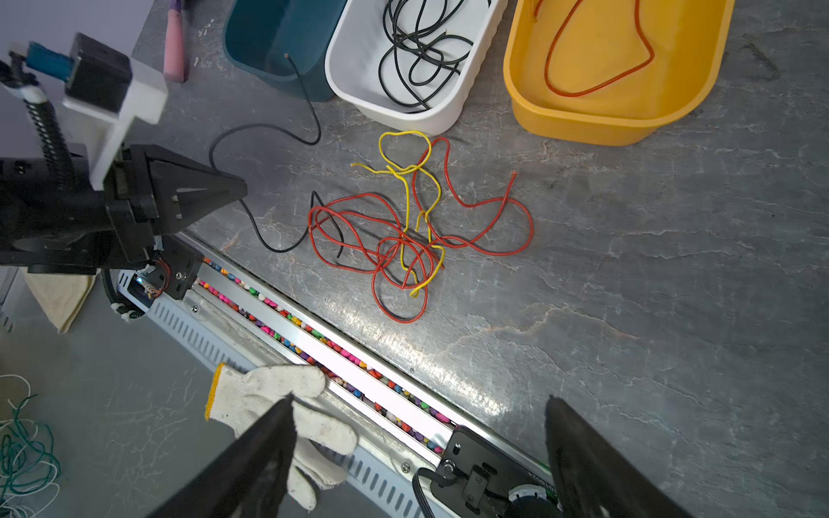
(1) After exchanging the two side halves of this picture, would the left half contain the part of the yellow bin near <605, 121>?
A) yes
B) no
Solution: A
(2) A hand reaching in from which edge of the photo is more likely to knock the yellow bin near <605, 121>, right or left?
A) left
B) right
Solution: B
